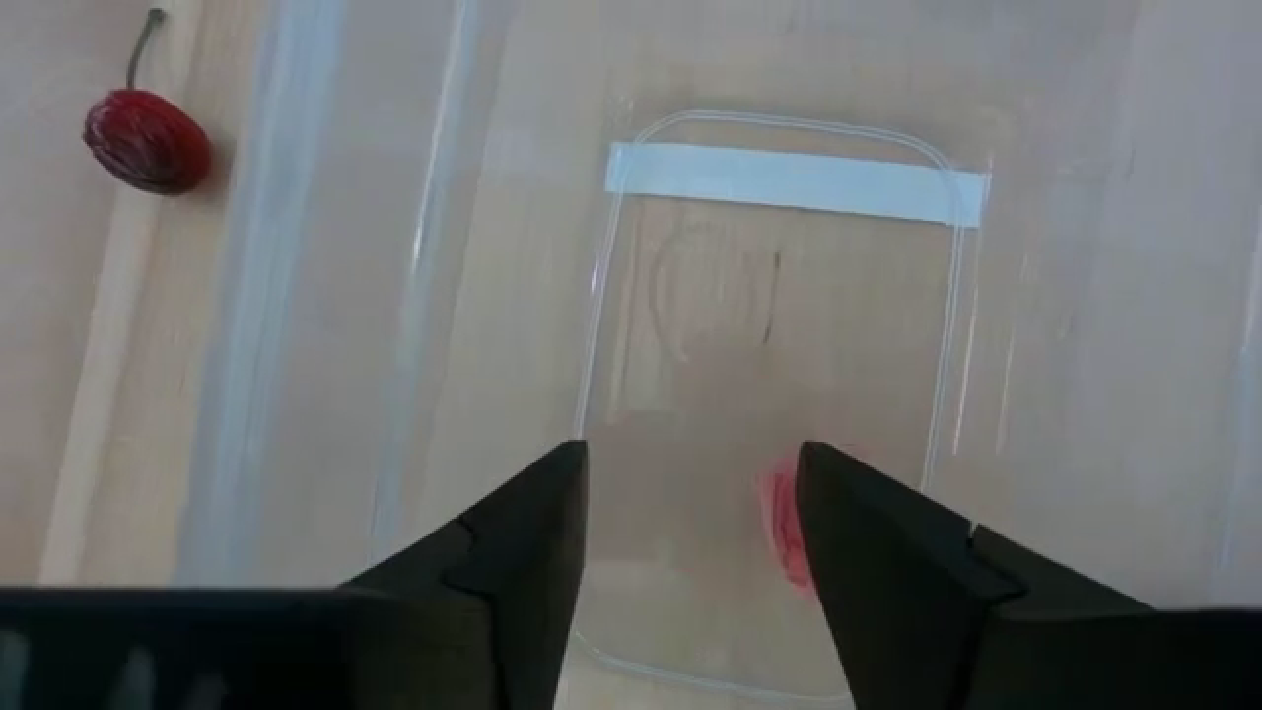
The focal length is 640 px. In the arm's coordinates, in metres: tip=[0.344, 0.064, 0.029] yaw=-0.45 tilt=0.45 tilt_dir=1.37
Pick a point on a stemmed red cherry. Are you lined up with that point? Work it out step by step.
Stemmed red cherry: at (144, 137)
Spot straight below the gripper: (700, 459)
Error right in the picture ≈ -0.122 m
Error up in the picture ≈ 0.072 m
Picture right, in the arm's axes = (cos(yaw), sin(yaw)) = (cos(-0.45), sin(-0.45)) = (0.900, -0.435)
Picture up, in the arm's axes = (-sin(yaw), cos(yaw)) = (0.435, 0.900)
Move = error right × picture right + error up × picture up = -0.122 × (0.900, -0.435) + 0.072 × (0.435, 0.900) = (-0.078, 0.118) m
New position = tip + move = (0.344, 0.064) + (-0.078, 0.118) = (0.266, 0.182) m
Distance to move = √((-0.078)² + 0.118²) = 0.141 m
Lined up (within 0.02 m)? 0.141 ≥ 0.02, so no
